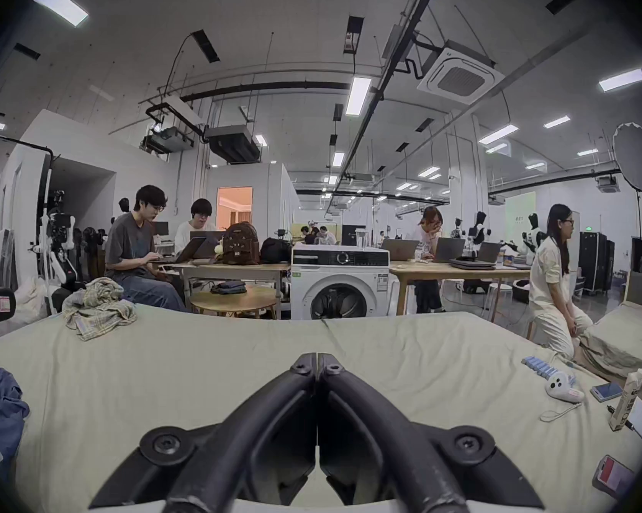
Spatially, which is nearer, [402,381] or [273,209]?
[402,381]

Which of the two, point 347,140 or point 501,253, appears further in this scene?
point 347,140

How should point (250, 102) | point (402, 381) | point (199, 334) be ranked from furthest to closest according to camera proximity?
point (250, 102) → point (199, 334) → point (402, 381)

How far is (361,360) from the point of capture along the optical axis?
53.8 cm

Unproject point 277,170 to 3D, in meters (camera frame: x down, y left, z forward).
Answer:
(-2.481, 1.249, 5.874)

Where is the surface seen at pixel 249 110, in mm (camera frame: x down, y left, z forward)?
(-4387, 2108, 5365)

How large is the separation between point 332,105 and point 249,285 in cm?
591.5

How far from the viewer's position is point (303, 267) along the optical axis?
118.5 centimetres

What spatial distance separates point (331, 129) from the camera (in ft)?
21.061

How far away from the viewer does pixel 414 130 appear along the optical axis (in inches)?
247.84

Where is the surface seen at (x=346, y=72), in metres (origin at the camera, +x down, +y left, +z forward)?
(-3.369, -0.478, 3.033)

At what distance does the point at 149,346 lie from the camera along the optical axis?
47.9 centimetres

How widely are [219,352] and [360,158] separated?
8.450m

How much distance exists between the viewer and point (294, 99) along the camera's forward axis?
506.8 centimetres

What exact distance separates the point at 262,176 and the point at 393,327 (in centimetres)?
599.8

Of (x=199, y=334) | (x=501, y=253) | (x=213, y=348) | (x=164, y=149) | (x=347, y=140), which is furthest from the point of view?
(x=347, y=140)

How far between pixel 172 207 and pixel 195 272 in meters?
5.106

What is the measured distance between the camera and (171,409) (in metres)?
0.282

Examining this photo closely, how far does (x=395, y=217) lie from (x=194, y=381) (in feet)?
26.978

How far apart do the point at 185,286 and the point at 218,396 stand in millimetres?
1358

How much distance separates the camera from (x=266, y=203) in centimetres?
592.1

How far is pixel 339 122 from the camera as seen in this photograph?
6145 millimetres

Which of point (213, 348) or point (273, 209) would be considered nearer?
point (213, 348)
